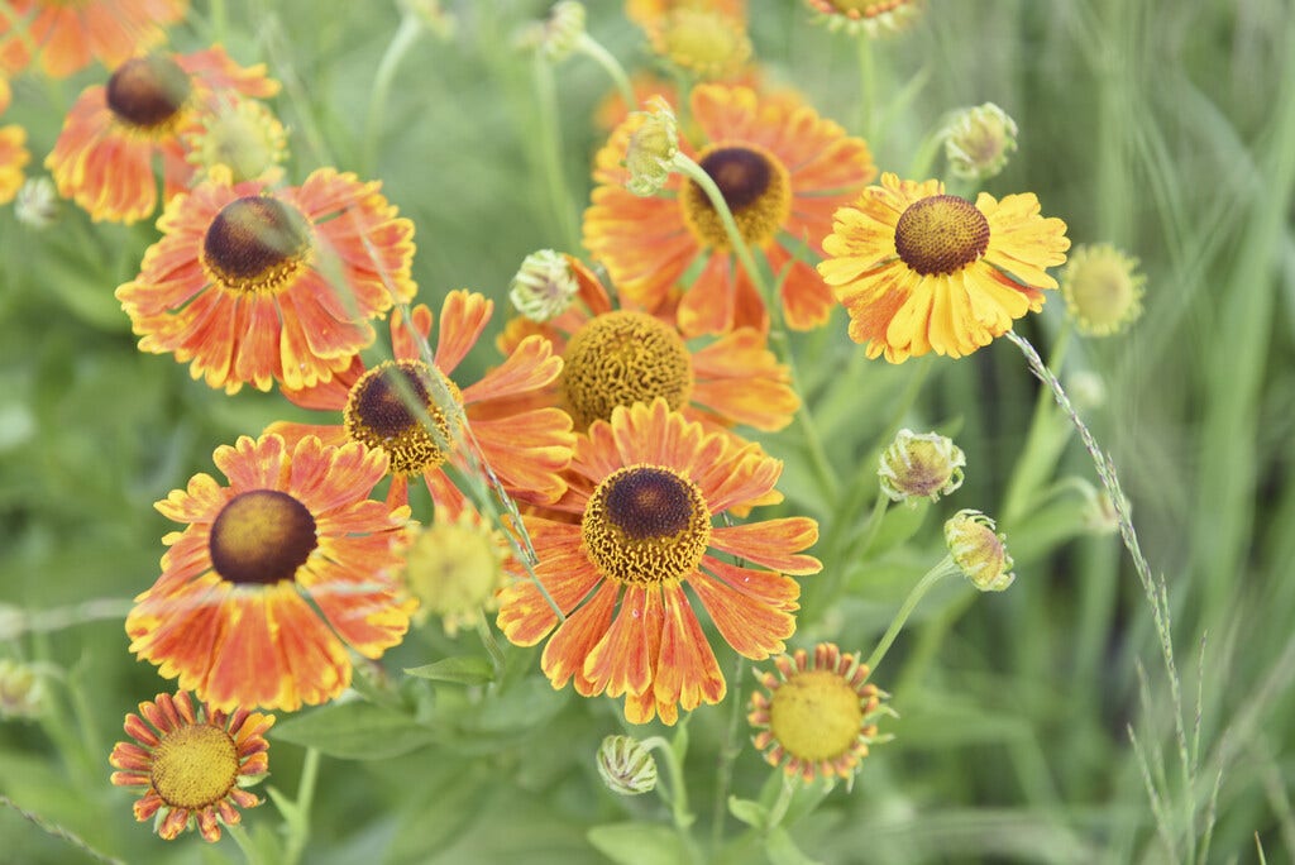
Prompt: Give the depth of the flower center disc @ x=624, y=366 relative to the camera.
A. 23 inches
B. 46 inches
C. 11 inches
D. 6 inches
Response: C

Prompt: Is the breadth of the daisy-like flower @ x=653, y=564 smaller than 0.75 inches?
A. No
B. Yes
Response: A

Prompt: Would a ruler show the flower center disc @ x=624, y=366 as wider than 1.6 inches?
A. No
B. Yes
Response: A

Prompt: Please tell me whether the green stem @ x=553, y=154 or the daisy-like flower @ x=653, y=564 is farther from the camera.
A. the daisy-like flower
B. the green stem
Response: B

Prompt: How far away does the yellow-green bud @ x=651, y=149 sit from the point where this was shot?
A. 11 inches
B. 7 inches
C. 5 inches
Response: A

